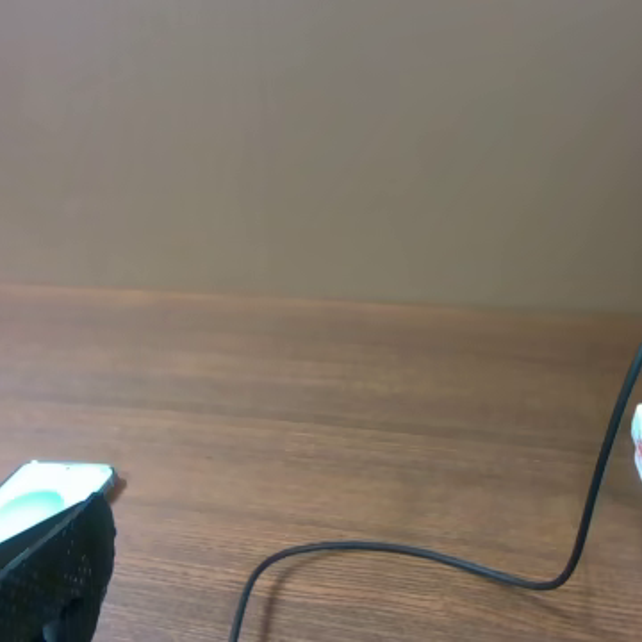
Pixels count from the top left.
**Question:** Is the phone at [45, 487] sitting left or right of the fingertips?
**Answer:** Left

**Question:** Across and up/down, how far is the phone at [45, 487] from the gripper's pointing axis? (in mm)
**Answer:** 223 millimetres to the left; 178 millimetres down

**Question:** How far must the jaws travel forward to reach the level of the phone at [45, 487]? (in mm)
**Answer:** ~215 millimetres

